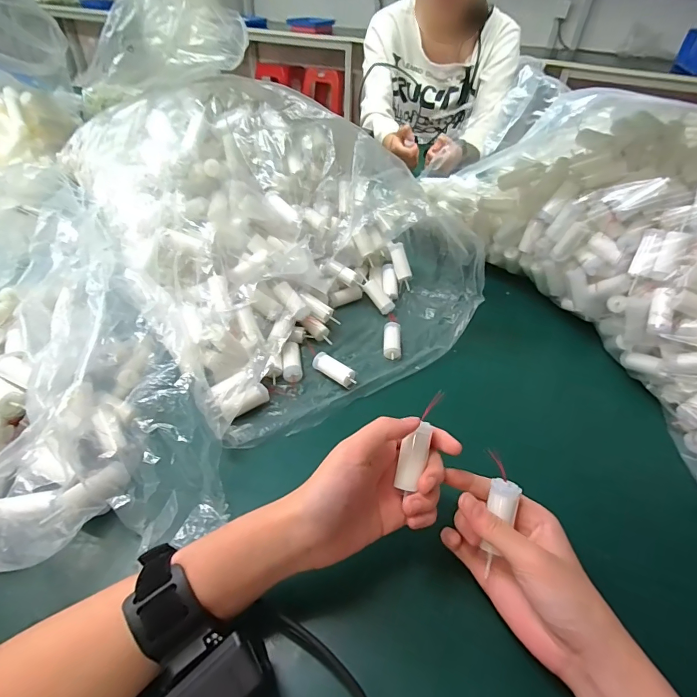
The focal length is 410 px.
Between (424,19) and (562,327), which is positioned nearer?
(562,327)

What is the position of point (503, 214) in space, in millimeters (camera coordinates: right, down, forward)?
(212, -182, 564)

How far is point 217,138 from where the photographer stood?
498 mm

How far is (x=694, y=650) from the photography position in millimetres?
314

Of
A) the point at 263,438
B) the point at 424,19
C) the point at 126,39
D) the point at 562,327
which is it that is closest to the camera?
the point at 263,438

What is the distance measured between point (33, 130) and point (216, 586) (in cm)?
79.4

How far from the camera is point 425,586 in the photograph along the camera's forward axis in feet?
1.025

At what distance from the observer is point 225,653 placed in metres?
0.234

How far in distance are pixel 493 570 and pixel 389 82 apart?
1186 millimetres

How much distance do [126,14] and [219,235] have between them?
69.1cm

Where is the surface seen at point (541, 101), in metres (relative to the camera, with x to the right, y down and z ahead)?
(0.284, -0.363, 0.608)

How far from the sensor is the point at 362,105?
1109mm

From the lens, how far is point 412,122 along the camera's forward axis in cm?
119.2

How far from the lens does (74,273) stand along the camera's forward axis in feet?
1.336

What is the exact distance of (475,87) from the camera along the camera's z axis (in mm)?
1110

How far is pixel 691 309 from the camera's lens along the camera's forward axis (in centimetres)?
39.6

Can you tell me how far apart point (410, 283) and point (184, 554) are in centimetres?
43.0

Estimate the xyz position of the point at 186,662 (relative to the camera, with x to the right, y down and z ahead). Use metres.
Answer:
(-0.093, 0.181, 0.238)

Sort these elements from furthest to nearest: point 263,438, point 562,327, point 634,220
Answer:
point 562,327
point 634,220
point 263,438

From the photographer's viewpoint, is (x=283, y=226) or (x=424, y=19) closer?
(x=283, y=226)

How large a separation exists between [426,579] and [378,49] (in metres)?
1.226

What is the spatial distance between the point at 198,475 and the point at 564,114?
65.3 cm

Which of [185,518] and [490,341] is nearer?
[185,518]
